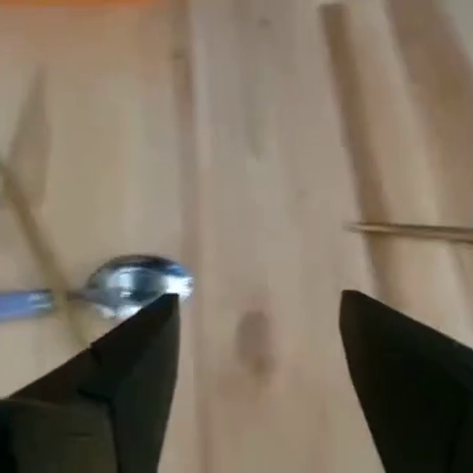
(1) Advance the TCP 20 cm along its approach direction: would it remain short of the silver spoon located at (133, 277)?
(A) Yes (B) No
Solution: B
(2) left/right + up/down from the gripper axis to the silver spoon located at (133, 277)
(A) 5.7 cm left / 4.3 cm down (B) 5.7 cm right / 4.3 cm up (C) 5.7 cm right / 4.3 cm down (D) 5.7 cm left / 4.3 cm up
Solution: A
